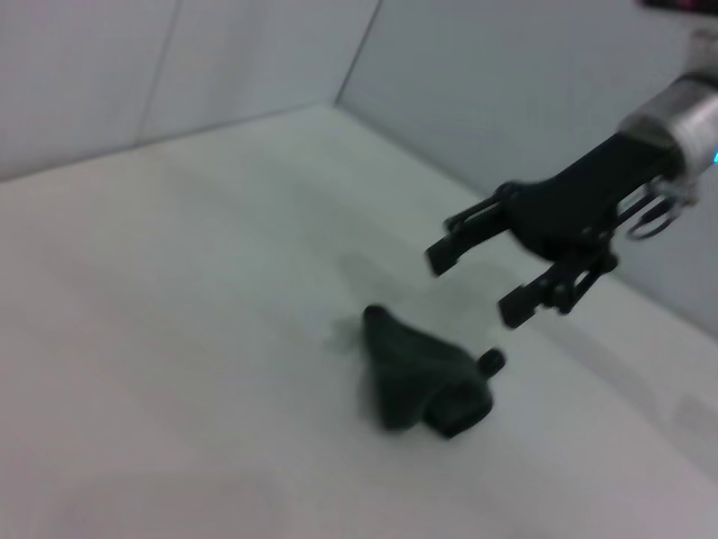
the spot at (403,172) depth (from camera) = 0.826 m
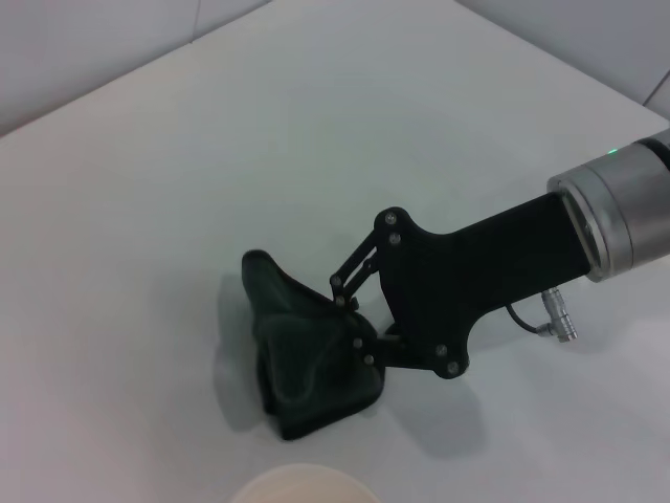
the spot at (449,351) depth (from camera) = 0.297 m
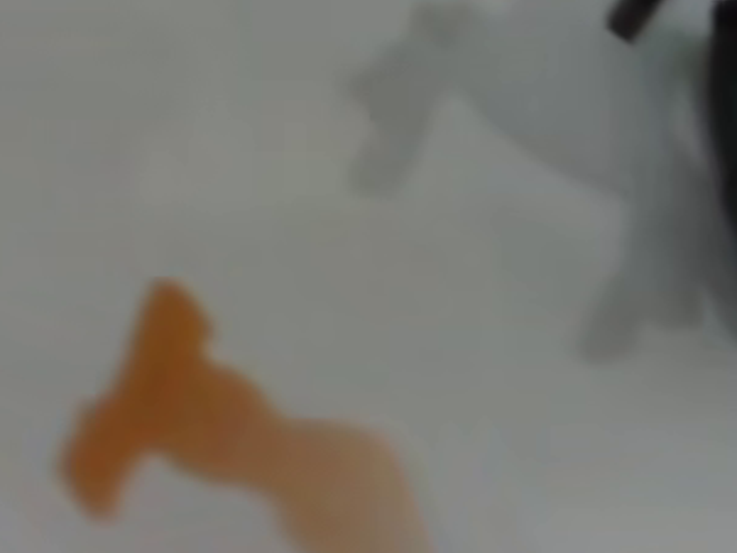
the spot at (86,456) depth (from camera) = 0.305 m
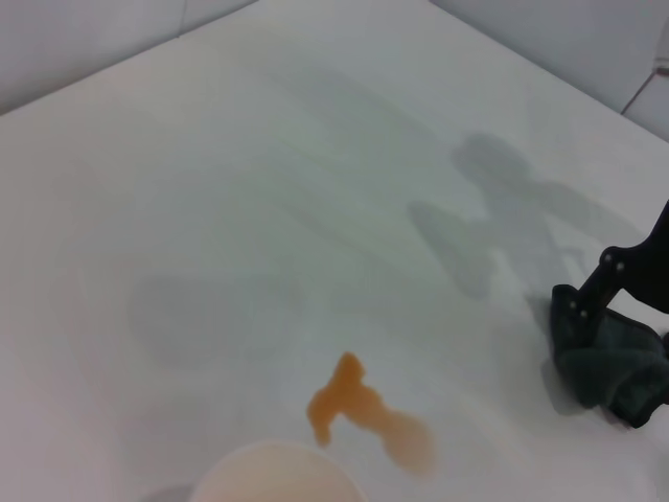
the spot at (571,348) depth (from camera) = 0.452 m
